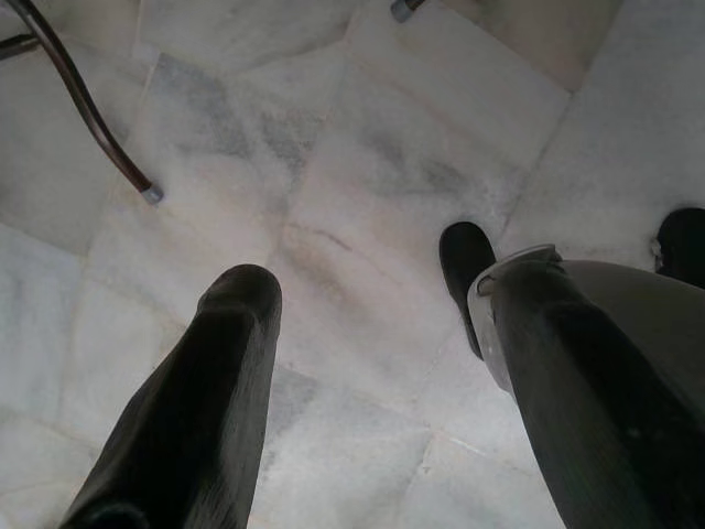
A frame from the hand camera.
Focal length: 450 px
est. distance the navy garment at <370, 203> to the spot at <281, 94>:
Not visible
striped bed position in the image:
No striped bed in this image
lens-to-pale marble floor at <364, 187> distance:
61.4 cm
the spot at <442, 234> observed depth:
60.6 cm
